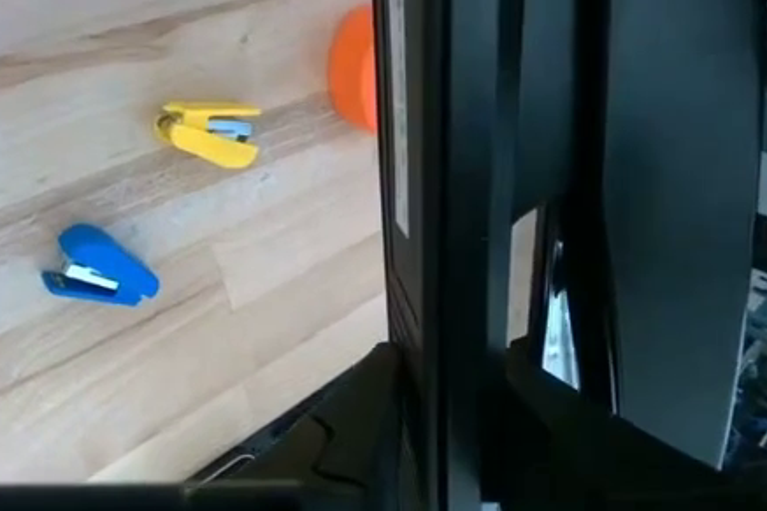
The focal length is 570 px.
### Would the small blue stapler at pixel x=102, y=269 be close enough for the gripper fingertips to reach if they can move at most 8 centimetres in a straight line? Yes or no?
no

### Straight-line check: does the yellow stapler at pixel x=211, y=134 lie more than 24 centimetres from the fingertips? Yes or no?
no

